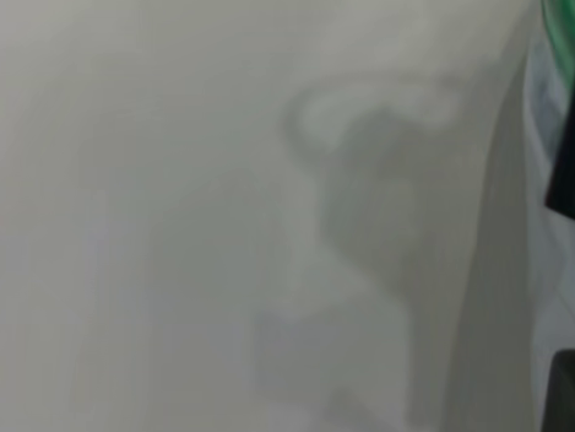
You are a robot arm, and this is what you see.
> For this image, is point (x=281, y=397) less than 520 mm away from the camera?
Yes.
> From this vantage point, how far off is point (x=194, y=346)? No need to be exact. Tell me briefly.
Close to 255 mm.
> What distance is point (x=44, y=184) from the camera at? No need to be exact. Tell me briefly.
Around 292 mm.
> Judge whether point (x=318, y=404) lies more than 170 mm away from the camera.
Yes.
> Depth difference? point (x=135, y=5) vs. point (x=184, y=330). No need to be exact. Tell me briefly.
Point (x=135, y=5) is 73 mm farther back.
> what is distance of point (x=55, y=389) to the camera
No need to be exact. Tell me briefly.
Point (x=55, y=389) sits about 252 mm away.
